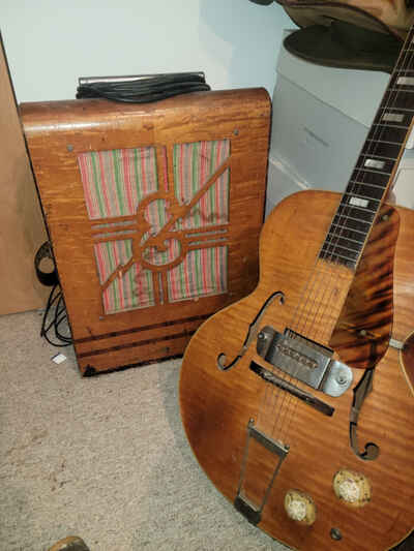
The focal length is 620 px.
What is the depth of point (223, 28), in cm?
99.7
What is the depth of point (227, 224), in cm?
99.7
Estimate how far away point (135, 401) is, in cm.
105.2
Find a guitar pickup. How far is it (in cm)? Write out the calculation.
Location: (304, 361)
Endpoints: (258, 335), (350, 385)
Apparent span = √((350 - 258)² + (385 - 335)²) = 105 px
Physical span ≈ 13.0 cm
Distance = focal length · physical span / apparent span = 620 · 13.0 / 105 = 76.8 cm
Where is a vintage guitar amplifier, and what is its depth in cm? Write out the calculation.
Location: (149, 215)
Endpoints: (116, 368), (174, 97)
Apparent span = √((174 - 116)² + (368 - 97)²) = 277 px
Physical span ≈ 42.3 cm
Distance = focal length · physical span / apparent span = 620 · 42.3 / 277 = 94.7 cm
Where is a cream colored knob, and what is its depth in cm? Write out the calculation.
Location: (352, 488)
Endpoints: (335, 475), (367, 501)
Apparent span = √((367 - 335)² + (501 - 475)²) = 41 px
Physical span ≈ 5.0 cm
Distance = focal length · physical span / apparent span = 620 · 5.0 / 41 = 75.6 cm
